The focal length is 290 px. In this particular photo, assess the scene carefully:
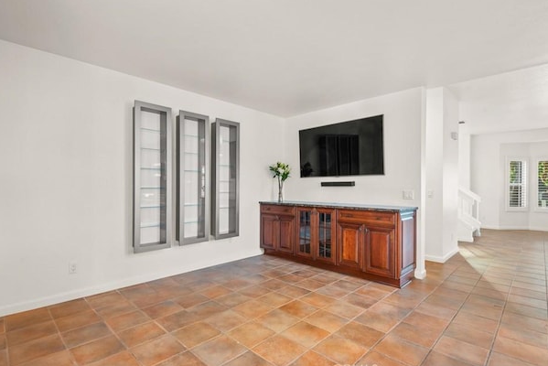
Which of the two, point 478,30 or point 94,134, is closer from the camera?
point 478,30

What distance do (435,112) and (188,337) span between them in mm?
4681

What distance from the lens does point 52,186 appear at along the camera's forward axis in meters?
2.90

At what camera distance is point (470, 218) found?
6809mm

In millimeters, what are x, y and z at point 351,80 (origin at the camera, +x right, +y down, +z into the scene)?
(1002, -1320, 3737)

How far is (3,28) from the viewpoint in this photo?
8.03ft

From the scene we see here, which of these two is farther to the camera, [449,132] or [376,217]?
[449,132]

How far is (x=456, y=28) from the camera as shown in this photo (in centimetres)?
254

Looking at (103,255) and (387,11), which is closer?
(387,11)

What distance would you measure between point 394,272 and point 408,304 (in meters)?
0.50

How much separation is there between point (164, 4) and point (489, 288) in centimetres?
452

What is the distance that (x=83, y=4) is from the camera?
2136mm

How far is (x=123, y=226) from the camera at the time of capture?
341 centimetres

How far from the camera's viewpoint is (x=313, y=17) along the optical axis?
2.36 m

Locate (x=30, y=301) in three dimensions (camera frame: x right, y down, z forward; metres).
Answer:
(-2.38, 1.16, 2.75)

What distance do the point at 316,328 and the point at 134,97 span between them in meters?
3.30

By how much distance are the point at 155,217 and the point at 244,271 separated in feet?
4.74

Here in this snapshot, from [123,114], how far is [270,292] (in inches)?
108

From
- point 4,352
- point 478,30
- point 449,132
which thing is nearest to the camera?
point 4,352

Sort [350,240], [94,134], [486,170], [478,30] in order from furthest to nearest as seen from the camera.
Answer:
[486,170] > [350,240] > [94,134] > [478,30]

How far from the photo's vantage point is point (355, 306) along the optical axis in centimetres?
293

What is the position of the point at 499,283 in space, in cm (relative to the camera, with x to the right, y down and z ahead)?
(286, 127, 371)

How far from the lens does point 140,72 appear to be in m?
3.42
